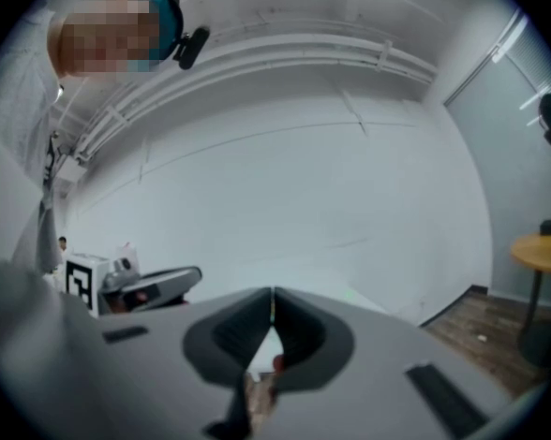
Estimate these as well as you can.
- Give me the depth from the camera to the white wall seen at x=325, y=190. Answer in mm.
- 1029 millimeters
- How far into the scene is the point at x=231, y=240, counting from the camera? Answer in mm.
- 1040 millimeters
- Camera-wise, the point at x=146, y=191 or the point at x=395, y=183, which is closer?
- The point at x=395, y=183
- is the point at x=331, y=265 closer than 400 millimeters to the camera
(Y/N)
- N
